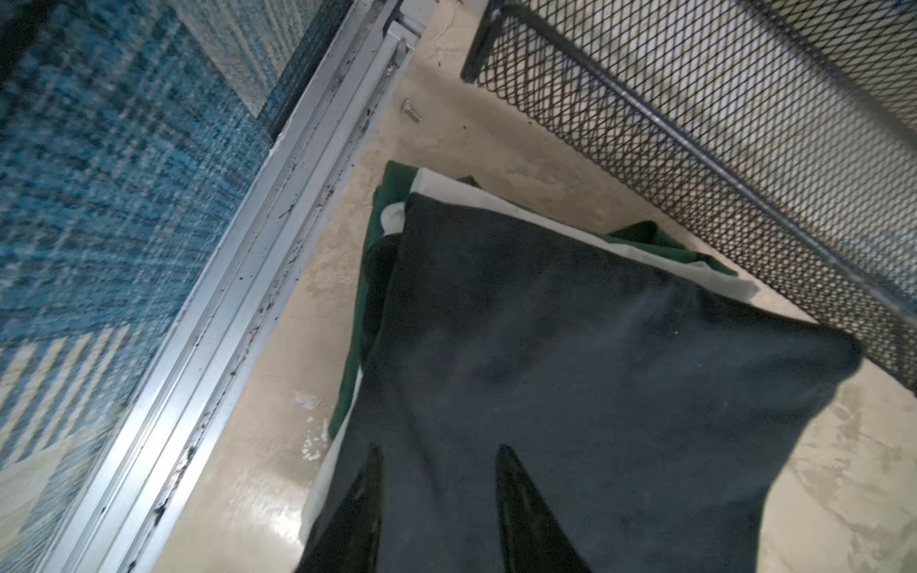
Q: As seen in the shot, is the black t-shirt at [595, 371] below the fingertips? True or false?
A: False.
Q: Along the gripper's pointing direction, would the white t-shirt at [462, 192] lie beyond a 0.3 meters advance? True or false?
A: False.
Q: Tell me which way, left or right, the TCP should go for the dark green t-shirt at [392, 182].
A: Left.
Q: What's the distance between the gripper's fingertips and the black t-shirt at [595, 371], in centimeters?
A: Approximately 9.3 centimeters.
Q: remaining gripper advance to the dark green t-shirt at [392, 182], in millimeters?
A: Approximately 131 millimeters.
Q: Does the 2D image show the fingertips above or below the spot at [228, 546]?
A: Above.
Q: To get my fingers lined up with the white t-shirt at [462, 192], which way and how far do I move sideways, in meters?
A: 0.012 meters right.
